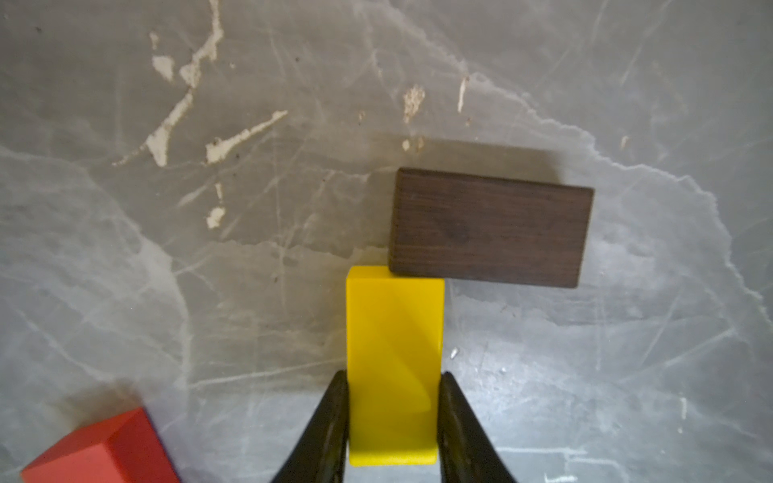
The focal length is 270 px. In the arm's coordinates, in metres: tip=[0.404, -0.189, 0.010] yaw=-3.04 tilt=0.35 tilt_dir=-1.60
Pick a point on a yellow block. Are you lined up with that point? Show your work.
Yellow block: pixel (393, 363)
Going straight down, the gripper lands at: (389, 386)
Error right in the image ≈ 0.000 m
Error up in the image ≈ 0.014 m
Image right, in the arm's axes = (cos(yaw), sin(yaw)) = (cos(-3.04), sin(-3.04)) = (-0.995, -0.101)
Image up, in the arm's axes = (-sin(yaw), cos(yaw)) = (0.101, -0.995)
Move = error right × image right + error up × image up = 0.000 × (-0.995, -0.101) + 0.014 × (0.101, -0.995) = (0.001, -0.014) m
New position = tip + move = (0.404, -0.189) + (0.001, -0.014) = (0.405, -0.203) m
Distance to move = √(0.001² + (-0.014)²) = 0.014 m
Lined up (within 0.02 m)? 0.014 < 0.02, so yes
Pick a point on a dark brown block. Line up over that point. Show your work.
Dark brown block: pixel (489, 228)
Going straight down, the gripper lands at: (389, 386)
Error right in the image ≈ 0.030 m
Error up in the image ≈ 0.053 m
Image right, in the arm's axes = (cos(yaw), sin(yaw)) = (cos(-3.04), sin(-3.04)) = (-0.995, -0.101)
Image up, in the arm's axes = (-sin(yaw), cos(yaw)) = (0.101, -0.995)
Move = error right × image right + error up × image up = 0.030 × (-0.995, -0.101) + 0.053 × (0.101, -0.995) = (-0.024, -0.056) m
New position = tip + move = (0.404, -0.189) + (-0.024, -0.056) = (0.380, -0.245) m
Distance to move = √((-0.024)² + (-0.056)²) = 0.061 m
Already lined up (within 0.02 m)? 0.061 ≥ 0.02, so no
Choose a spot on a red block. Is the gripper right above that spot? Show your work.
Red block: pixel (100, 452)
Going straight down, the gripper lands at: (389, 386)
Error right in the image ≈ -0.093 m
Error up in the image ≈ -0.014 m
Image right, in the arm's axes = (cos(yaw), sin(yaw)) = (cos(-3.04), sin(-3.04)) = (-0.995, -0.101)
Image up, in the arm's axes = (-sin(yaw), cos(yaw)) = (0.101, -0.995)
Move = error right × image right + error up × image up = -0.093 × (-0.995, -0.101) + (-0.014) × (0.101, -0.995) = (0.091, 0.023) m
New position = tip + move = (0.404, -0.189) + (0.091, 0.023) = (0.495, -0.166) m
Distance to move = √(0.091² + 0.023²) = 0.094 m
Lined up (within 0.02 m)? 0.094 ≥ 0.02, so no
